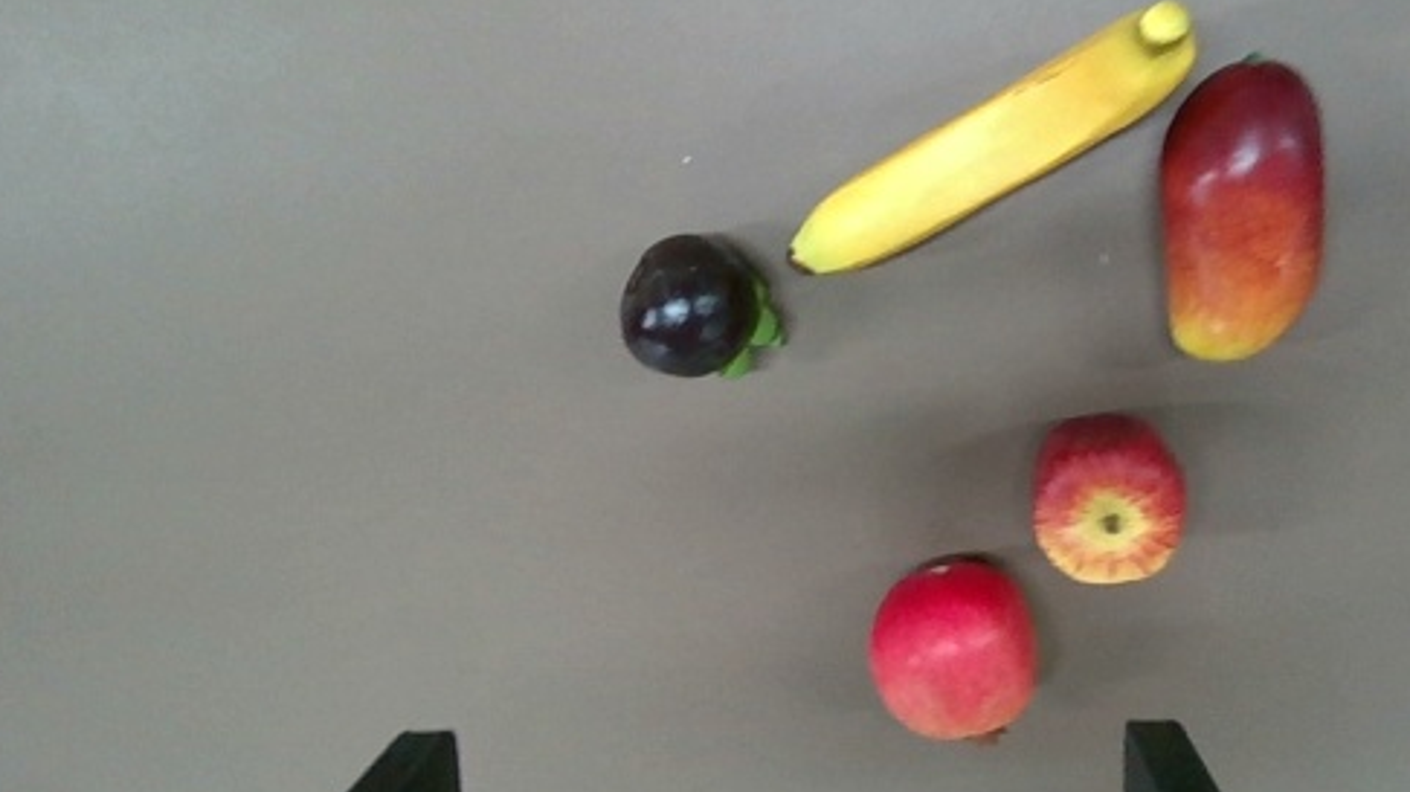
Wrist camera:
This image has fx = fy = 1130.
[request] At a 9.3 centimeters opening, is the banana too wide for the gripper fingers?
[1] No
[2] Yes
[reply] 1
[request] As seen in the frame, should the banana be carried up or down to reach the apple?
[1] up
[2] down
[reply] 2
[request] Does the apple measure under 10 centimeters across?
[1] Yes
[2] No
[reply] 1
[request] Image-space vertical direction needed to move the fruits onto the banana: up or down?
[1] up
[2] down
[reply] 1
